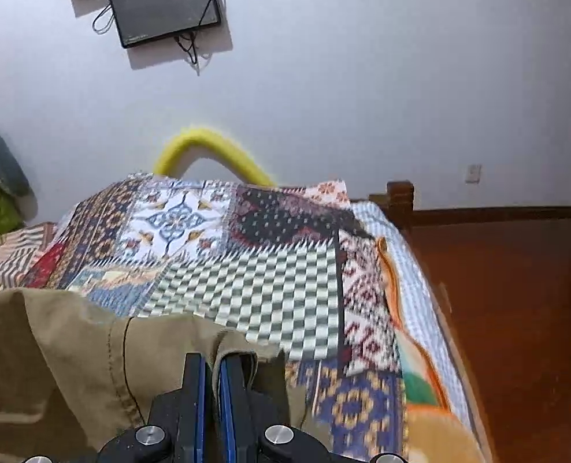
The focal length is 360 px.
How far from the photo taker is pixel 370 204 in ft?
2.86

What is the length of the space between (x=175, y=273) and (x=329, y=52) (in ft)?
3.67

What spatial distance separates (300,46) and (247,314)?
1.15 metres

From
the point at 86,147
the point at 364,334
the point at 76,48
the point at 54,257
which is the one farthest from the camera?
the point at 86,147

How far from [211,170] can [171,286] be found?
3.406ft

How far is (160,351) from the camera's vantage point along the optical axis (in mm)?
119

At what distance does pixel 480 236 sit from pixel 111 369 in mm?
1750

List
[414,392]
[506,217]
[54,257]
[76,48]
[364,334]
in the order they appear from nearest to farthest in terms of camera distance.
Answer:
[414,392], [364,334], [54,257], [76,48], [506,217]

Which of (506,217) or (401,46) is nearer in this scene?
(401,46)

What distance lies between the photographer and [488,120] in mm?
1402

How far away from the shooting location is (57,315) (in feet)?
0.41

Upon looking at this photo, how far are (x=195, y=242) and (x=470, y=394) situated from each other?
511mm

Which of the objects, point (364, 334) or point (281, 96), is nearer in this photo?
point (364, 334)

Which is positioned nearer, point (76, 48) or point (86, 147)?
point (76, 48)

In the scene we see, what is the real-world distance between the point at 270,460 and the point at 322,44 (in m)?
1.42

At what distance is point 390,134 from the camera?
1444 mm

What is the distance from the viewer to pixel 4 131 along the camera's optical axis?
1286 mm

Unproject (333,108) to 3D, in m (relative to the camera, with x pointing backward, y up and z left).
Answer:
(-1.386, 0.496, -0.210)

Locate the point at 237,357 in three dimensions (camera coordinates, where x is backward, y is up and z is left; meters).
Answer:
(-0.111, -0.041, 0.015)

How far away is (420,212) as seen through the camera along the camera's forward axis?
163.2 centimetres

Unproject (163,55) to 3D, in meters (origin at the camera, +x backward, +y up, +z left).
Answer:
(-1.233, 0.714, 0.438)

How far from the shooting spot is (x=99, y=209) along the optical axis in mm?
676

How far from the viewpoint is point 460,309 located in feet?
3.88
